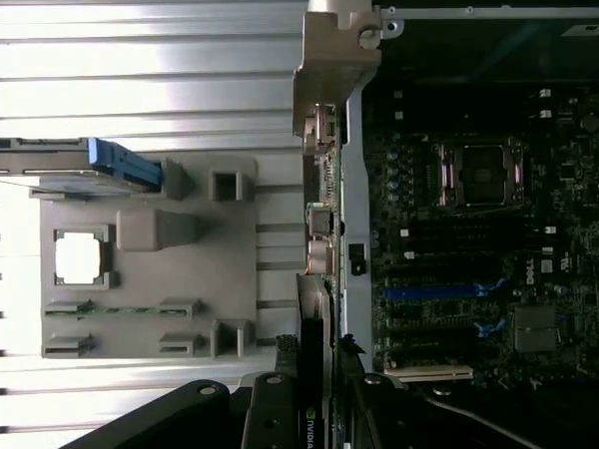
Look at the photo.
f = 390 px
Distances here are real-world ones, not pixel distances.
The direct distance between point (211, 196) and point (101, 42) works out to 8.3 inches.
The direct distance between point (98, 199) and point (381, 251) works out to 11.5 inches.
The direct distance between point (153, 216) and point (252, 367) works out to 8.5 inches.
